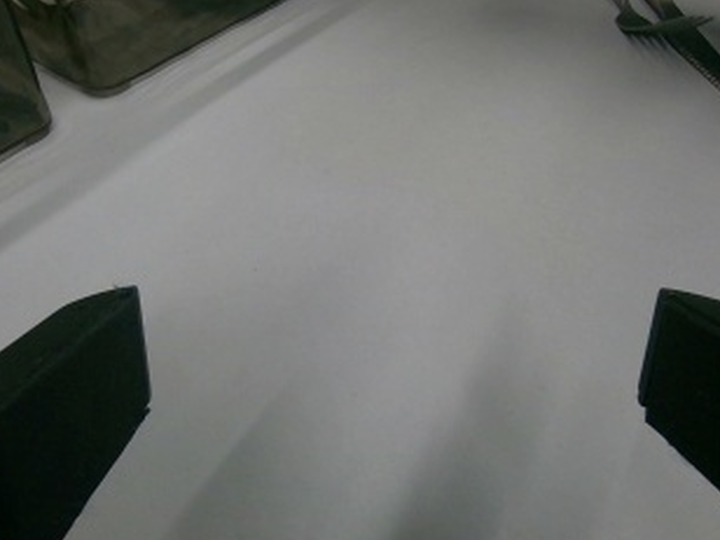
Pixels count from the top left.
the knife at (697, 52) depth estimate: 284 mm.
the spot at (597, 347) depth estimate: 154 mm.
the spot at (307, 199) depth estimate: 176 mm.
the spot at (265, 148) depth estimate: 189 mm.
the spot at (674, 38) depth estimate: 291 mm.
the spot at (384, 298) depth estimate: 155 mm.
